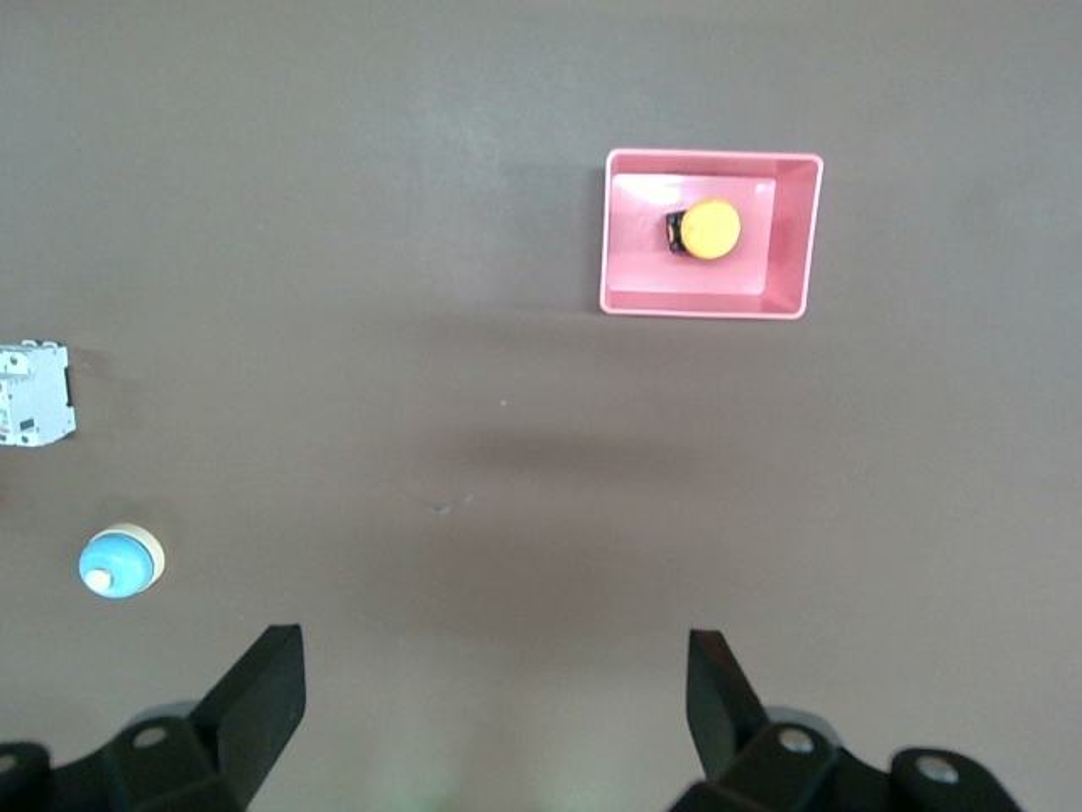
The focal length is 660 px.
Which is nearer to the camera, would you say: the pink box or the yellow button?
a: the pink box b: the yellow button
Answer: b
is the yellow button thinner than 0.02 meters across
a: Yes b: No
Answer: b
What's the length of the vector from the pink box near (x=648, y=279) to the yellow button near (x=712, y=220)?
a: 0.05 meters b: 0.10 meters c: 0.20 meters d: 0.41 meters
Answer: b
